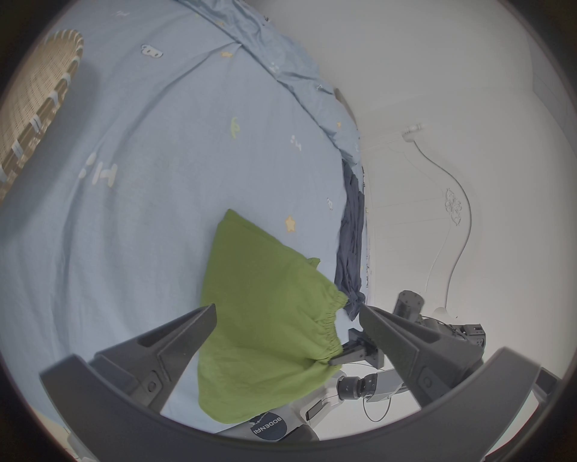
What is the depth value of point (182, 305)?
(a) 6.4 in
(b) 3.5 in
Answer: (a) 6.4 in
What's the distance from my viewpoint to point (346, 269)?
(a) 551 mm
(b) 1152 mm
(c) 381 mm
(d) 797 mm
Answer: (a) 551 mm
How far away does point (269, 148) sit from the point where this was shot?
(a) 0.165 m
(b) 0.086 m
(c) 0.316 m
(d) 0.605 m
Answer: (c) 0.316 m
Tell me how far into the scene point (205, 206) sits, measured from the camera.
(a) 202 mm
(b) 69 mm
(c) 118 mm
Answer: (a) 202 mm
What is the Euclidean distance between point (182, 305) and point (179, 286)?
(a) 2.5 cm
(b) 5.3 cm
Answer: (a) 2.5 cm
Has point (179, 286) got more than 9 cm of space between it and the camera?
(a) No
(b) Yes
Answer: (b) Yes
